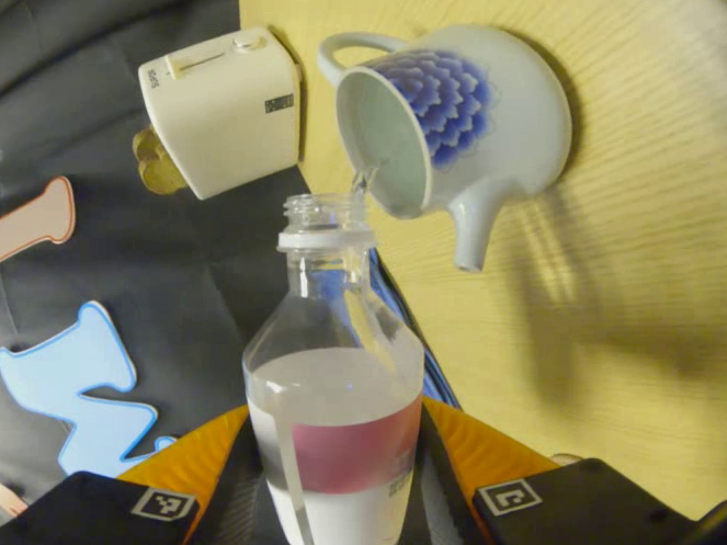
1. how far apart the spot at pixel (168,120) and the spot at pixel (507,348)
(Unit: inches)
15.9
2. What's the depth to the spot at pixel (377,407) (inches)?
3.8
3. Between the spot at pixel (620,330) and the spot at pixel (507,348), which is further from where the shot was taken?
spot at pixel (507,348)
